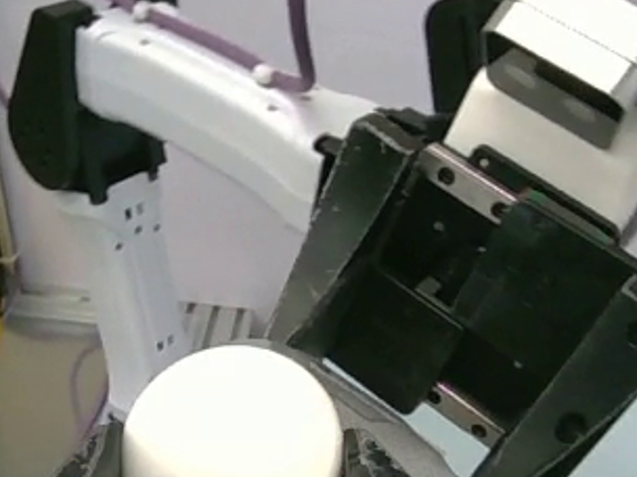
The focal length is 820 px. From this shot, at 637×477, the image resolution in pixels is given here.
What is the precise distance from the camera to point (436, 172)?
0.267 m

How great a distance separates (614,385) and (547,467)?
0.031 metres

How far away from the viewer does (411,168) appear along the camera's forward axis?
0.886 feet

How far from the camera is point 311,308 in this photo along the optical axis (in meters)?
0.274

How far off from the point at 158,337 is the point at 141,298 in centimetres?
3.8

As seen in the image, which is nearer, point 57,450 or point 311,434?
point 311,434

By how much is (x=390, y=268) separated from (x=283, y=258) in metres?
0.671

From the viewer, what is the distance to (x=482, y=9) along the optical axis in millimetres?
312

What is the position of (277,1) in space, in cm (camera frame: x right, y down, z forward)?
(-3.9, -21.6, 78.6)

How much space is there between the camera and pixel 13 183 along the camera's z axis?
2.985 ft

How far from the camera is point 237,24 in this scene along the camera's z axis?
798mm

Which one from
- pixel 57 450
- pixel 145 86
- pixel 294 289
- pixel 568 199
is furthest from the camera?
pixel 57 450

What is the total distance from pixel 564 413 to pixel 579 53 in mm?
100

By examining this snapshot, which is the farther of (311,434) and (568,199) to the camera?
(568,199)

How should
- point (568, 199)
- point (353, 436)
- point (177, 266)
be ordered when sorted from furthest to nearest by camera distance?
point (177, 266)
point (568, 199)
point (353, 436)

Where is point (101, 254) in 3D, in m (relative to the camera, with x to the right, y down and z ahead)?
(-0.151, 0.011, 0.563)

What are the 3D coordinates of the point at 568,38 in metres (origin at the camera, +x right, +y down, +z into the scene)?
(0.062, -0.049, 0.219)

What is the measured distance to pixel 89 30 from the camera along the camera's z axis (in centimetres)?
46.7

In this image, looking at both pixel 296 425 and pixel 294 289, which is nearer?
pixel 296 425

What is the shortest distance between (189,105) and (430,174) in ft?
0.681

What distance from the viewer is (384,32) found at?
80.4cm

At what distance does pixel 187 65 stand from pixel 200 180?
0.471 meters

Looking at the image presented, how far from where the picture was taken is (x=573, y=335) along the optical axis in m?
0.252
